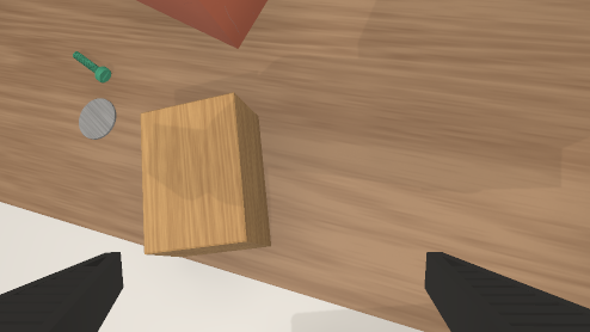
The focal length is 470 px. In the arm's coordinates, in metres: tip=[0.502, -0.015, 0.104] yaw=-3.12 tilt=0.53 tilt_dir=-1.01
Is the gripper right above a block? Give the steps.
Block: at (203, 178)
Where the gripper would land: (319, 271)
Offset right in the image ~ -0.044 m
Offset up in the image ~ 0.041 m
Image right, in the arm's axes = (cos(yaw), sin(yaw)) = (cos(-3.12), sin(-3.12)) = (-1.000, -0.022)
Image up, in the arm's axes = (-sin(yaw), cos(yaw)) = (0.022, -1.000)
Move = offset right * image right + offset up * image up = -0.044 * (-1.000, -0.022) + 0.041 * (0.022, -1.000) = (0.045, -0.040) m
Target = tip + move = (0.502, -0.015) + (0.045, -0.040) = (0.547, -0.055) m
Length of the move = sqrt(0.045**2 + (-0.040)**2) = 0.060 m
Lined up (within 0.02 m)? 0.060 >= 0.02, so no
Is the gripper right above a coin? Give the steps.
Coin: at (97, 118)
Where the gripper would land: (319, 271)
Offset right in the image ~ -0.132 m
Offset up in the image ~ 0.090 m
Image right, in the arm's axes = (cos(yaw), sin(yaw)) = (cos(-3.12), sin(-3.12)) = (-1.000, -0.022)
Image up, in the arm's axes = (-sin(yaw), cos(yaw)) = (0.022, -1.000)
Move = offset right * image right + offset up * image up = -0.132 * (-1.000, -0.022) + 0.090 * (0.022, -1.000) = (0.134, -0.087) m
Target = tip + move = (0.502, -0.015) + (0.134, -0.087) = (0.636, -0.102) m
Length of the move = sqrt(0.134**2 + (-0.087)**2) = 0.160 m
Lined up (within 0.02 m)? 0.160 >= 0.02, so no
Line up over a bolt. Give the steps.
Bolt: at (98, 72)
Where the gripper would land: (319, 271)
Offset right in the image ~ -0.128 m
Offset up in the image ~ 0.117 m
Image right, in the arm's axes = (cos(yaw), sin(yaw)) = (cos(-3.12), sin(-3.12)) = (-1.000, -0.022)
Image up, in the arm's axes = (-sin(yaw), cos(yaw)) = (0.022, -1.000)
Move = offset right * image right + offset up * image up = -0.128 * (-1.000, -0.022) + 0.117 * (0.022, -1.000) = (0.131, -0.114) m
Target = tip + move = (0.502, -0.015) + (0.131, -0.114) = (0.633, -0.129) m
Length of the move = sqrt(0.131**2 + (-0.114)**2) = 0.174 m
Lined up to begin with (within 0.02 m)? 0.174 >= 0.02, so no
